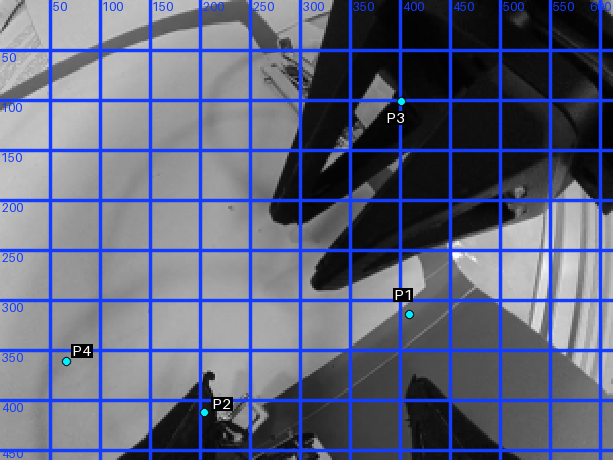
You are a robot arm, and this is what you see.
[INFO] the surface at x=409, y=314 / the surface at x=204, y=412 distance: 11 cm
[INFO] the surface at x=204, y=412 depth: 8 cm
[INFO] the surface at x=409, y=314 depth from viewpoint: 15 cm
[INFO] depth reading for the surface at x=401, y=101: 10 cm
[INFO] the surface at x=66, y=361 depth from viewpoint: 11 cm
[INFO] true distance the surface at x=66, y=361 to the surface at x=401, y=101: 17 cm
